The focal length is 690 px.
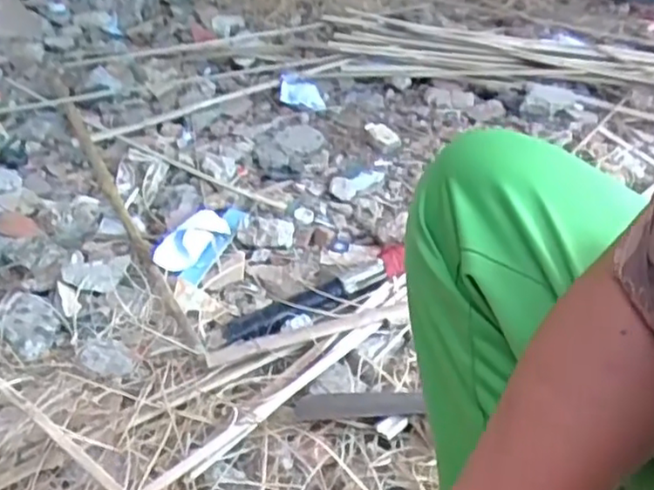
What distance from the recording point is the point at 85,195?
4.054 ft

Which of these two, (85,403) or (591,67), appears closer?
(85,403)

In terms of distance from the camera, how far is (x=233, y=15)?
2010 mm

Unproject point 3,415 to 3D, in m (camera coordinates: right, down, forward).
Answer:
(-0.402, 0.212, 0.852)

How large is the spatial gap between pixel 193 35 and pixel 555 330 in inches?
70.04

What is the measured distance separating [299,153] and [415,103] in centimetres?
30.2

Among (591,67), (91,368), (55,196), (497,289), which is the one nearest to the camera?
(497,289)

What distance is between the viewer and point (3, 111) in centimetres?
151.4

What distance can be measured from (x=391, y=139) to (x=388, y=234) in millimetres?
342

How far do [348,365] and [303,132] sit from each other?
64.6 cm

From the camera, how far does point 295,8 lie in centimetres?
195.4

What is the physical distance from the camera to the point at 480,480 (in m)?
0.342

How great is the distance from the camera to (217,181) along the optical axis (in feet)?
4.151

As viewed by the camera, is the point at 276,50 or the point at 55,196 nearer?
the point at 55,196

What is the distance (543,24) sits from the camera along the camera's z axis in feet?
5.582

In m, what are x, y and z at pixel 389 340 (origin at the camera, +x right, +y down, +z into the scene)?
(0.082, 0.125, 0.898)

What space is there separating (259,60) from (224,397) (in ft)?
3.298

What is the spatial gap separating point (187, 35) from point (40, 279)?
43.99 inches

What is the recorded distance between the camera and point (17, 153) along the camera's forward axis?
4.604 ft

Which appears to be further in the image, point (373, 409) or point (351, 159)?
point (351, 159)

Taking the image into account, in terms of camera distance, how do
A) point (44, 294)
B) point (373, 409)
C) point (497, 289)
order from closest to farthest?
point (497, 289)
point (373, 409)
point (44, 294)

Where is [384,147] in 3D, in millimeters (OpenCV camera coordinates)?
(111, -188, 1327)

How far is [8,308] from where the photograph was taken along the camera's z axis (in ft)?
3.312
